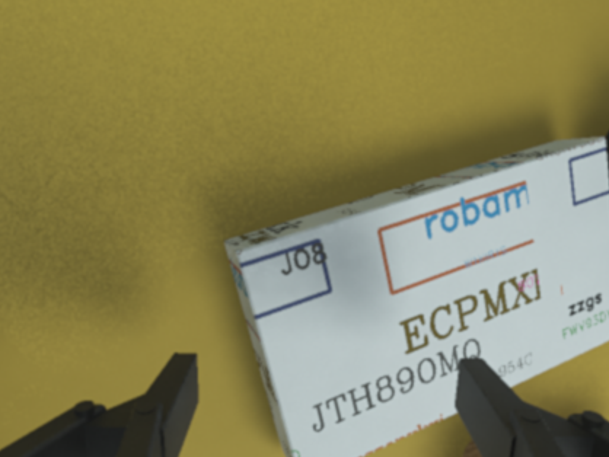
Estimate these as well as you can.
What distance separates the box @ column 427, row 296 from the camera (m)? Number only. 0.177
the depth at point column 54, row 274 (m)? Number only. 0.154
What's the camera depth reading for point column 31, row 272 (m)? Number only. 0.152
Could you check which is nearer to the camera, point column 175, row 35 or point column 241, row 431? point column 175, row 35
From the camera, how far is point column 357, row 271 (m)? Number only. 0.166
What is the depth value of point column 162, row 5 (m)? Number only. 0.156
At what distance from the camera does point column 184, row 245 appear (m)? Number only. 0.168
